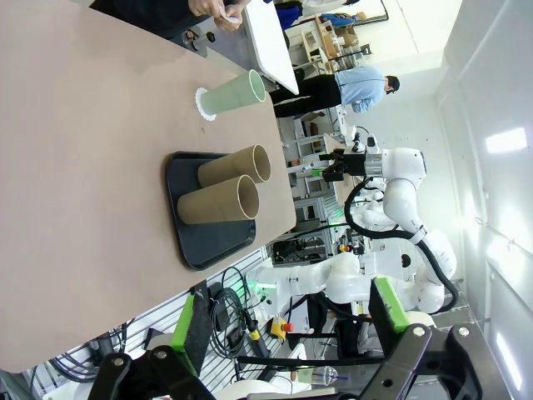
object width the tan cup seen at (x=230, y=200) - 7.3 cm.
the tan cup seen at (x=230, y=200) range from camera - 54.9 cm.
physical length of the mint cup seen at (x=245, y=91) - 17.5 cm.
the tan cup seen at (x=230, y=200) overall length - 17.1 cm.
